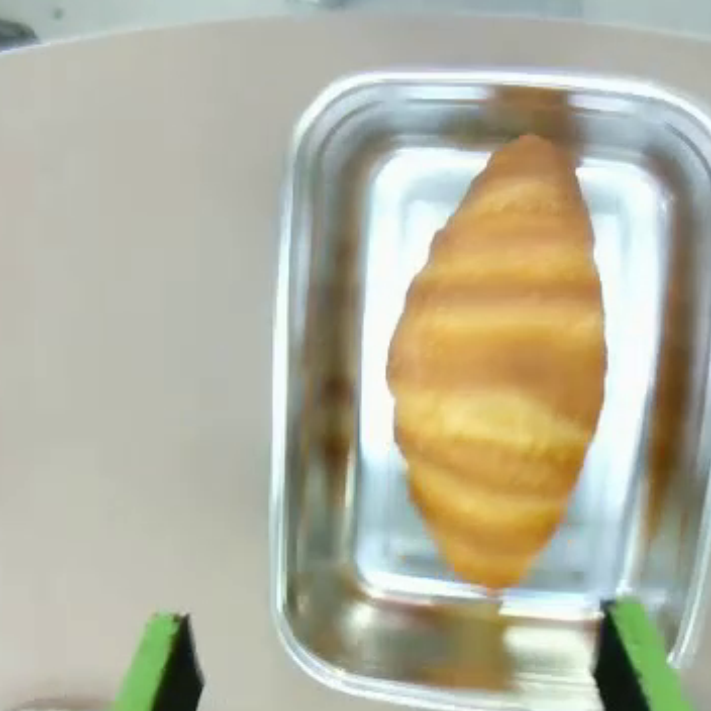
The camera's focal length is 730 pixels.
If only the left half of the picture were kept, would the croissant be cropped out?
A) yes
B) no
A) yes

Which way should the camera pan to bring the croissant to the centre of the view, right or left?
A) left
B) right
B) right

